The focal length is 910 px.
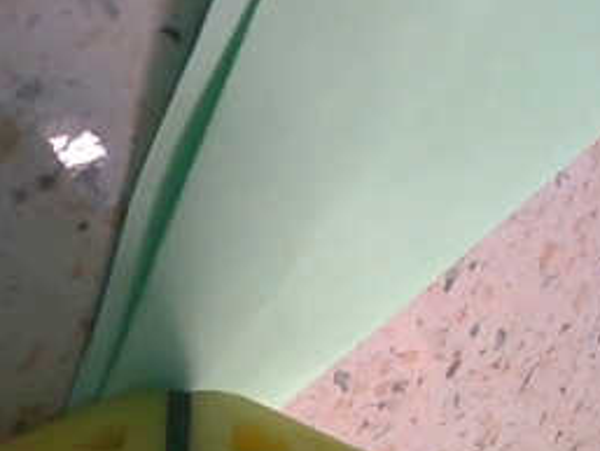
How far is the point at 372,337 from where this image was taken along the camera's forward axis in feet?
0.381

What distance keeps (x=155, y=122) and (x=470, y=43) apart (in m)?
0.042

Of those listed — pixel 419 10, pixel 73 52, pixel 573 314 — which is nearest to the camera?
pixel 73 52

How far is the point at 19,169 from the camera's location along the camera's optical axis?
7.1 cm

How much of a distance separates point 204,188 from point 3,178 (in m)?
0.021

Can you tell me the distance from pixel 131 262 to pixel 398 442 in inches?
2.43

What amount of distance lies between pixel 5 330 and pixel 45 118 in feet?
0.064

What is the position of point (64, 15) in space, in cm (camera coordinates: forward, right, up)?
(6.8, -1.8, 1.6)

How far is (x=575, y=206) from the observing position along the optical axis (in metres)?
0.137

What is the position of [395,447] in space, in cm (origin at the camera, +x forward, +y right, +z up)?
(13.2, 1.2, -3.0)

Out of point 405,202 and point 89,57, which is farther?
point 405,202

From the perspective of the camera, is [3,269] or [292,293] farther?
[292,293]

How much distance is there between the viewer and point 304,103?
0.090 meters

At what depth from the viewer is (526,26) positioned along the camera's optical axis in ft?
0.361

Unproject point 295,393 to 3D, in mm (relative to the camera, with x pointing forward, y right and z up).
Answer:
(110, -1, -19)

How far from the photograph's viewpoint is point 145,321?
8.8 cm

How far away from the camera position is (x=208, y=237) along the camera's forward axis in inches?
3.49

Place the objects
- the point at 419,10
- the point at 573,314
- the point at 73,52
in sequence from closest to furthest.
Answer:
the point at 73,52
the point at 419,10
the point at 573,314

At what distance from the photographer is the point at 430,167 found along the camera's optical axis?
10.9 cm

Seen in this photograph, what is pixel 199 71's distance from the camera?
0.259ft

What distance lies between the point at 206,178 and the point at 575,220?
72 millimetres
